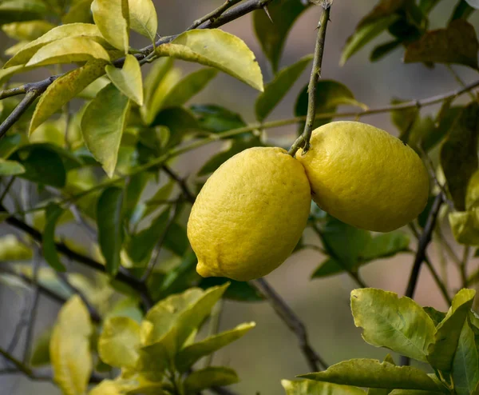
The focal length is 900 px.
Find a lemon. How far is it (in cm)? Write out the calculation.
Position in the image: (250, 214)
Edges: (208, 275), (290, 157)
Size in pixels = sqrt((290 - 208)**2 + (275 - 157)**2) = 144 px
Real size ~ 8.6 cm
Depth = focal length * real size / size in pixels = 900 * 8.6 / 144 = 53.8 cm
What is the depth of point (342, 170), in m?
0.552
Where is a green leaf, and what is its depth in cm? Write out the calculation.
Position in the image: (374, 376)
Edges: (298, 376), (446, 390)
Size in pixels = sqrt((446 - 298)**2 + (390 - 376)**2) = 149 px
Real size ~ 8.4 cm
Depth = focal length * real size / size in pixels = 900 * 8.4 / 149 = 50.7 cm
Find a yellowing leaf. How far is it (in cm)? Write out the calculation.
Position in the image: (216, 53)
Edges: (160, 45), (260, 69)
Size in pixels = sqrt((260 - 160)**2 + (69 - 45)**2) = 103 px
Real size ~ 6.2 cm
Depth = focal length * real size / size in pixels = 900 * 6.2 / 103 = 54.2 cm
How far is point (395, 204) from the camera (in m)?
0.560
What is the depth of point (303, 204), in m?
0.547
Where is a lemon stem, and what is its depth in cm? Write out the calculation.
Position in the image: (312, 85)
Edges: (293, 156), (328, 5)
Size in pixels = sqrt((328 - 293)**2 + (156 - 5)**2) = 155 px
Real size ~ 9.0 cm
Depth = focal length * real size / size in pixels = 900 * 9.0 / 155 = 52.3 cm
